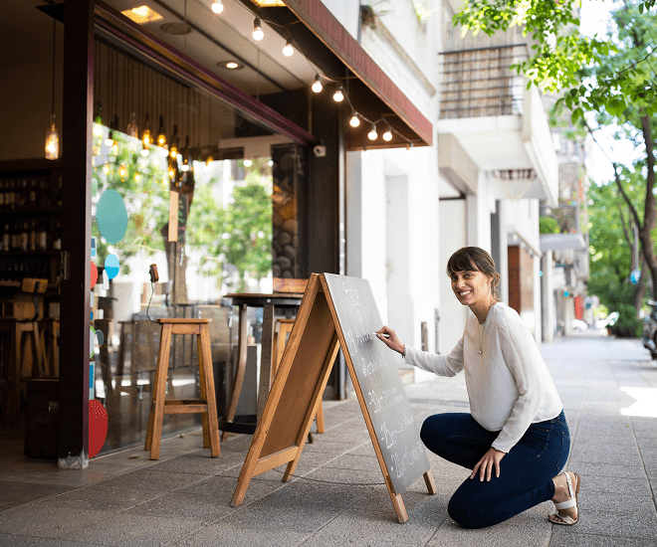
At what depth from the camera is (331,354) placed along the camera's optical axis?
4078 millimetres

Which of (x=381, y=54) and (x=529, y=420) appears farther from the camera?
(x=381, y=54)

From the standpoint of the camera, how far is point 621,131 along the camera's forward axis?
1816 cm

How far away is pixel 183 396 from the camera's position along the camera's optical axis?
19.8 ft

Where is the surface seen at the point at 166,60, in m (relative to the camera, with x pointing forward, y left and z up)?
(5.73, 1.33, 1.76)

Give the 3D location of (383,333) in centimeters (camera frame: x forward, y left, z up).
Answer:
(389, -31, -34)

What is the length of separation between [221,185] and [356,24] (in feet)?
7.75

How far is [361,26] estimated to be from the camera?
8430 millimetres

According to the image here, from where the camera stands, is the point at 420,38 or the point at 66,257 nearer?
the point at 66,257

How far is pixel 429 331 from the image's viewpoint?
1155 centimetres

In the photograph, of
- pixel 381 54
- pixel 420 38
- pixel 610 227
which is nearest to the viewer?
pixel 381 54

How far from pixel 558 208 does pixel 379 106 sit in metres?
23.0

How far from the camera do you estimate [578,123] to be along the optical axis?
672 inches

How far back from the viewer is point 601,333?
44.1m

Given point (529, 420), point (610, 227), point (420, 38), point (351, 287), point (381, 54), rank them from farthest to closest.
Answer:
1. point (610, 227)
2. point (420, 38)
3. point (381, 54)
4. point (351, 287)
5. point (529, 420)

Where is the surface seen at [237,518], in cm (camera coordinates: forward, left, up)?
(347, 45, -122)

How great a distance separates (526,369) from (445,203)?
1156cm

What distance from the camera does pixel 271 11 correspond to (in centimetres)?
548

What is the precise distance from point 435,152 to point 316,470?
27.9ft

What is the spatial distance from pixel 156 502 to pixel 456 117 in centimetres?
973

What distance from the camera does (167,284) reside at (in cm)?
591

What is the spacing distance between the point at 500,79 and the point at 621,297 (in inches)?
931

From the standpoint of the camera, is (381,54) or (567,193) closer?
(381,54)
